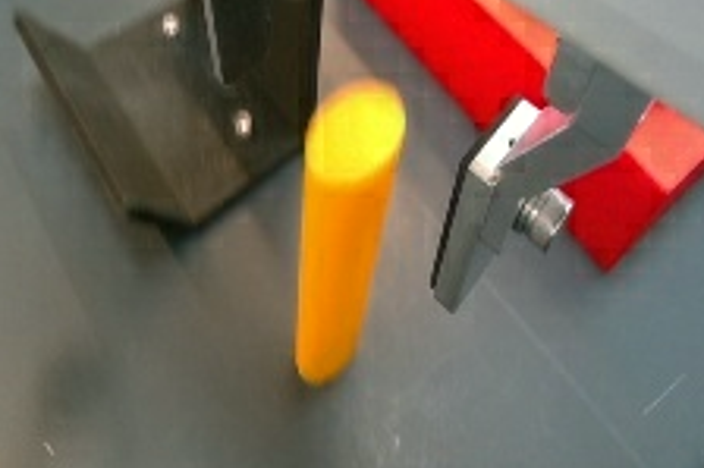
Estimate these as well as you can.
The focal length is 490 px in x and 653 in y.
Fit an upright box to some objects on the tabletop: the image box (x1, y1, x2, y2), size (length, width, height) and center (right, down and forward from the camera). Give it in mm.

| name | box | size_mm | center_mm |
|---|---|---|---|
| yellow cylinder | [295, 82, 405, 386] | [147, 26, 101] | [7, -35, 213] |

